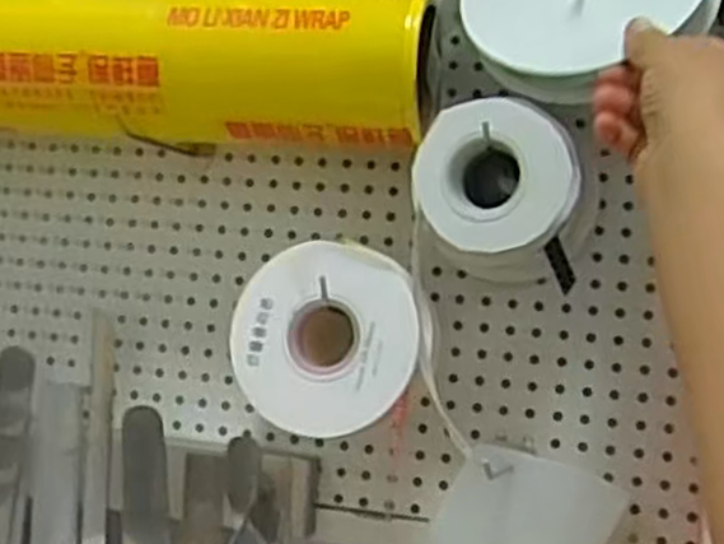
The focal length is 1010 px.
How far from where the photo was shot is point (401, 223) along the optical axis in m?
0.615

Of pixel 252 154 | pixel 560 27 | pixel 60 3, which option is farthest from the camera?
pixel 252 154

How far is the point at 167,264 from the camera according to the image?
655 mm

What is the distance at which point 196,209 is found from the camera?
65.2 centimetres

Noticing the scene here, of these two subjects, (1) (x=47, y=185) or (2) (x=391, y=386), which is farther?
(1) (x=47, y=185)

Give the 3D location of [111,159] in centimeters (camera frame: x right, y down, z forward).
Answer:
(-16.4, -7.4, 66.9)

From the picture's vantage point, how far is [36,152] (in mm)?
681

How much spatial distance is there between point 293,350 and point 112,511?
0.584 feet

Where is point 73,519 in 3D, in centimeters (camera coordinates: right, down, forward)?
(-17.8, 15.2, 64.2)

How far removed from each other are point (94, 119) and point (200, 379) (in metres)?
0.173

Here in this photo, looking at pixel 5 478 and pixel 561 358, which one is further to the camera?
pixel 5 478

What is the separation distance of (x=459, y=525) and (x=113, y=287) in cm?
26.8

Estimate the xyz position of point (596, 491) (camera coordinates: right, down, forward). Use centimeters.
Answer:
(13.1, 12.2, 56.3)

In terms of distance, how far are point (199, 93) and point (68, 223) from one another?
6.55 inches

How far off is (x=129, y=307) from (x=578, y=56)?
328 mm

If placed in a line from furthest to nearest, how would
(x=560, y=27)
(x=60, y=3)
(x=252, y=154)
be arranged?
(x=252, y=154)
(x=60, y=3)
(x=560, y=27)

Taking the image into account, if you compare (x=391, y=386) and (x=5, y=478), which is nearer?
(x=391, y=386)

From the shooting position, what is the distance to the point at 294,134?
563 millimetres

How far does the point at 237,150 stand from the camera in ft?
2.113

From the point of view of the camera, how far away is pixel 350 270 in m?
0.539

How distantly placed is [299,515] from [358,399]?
109 millimetres

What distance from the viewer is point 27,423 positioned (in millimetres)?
656

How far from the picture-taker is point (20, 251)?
2.238 ft
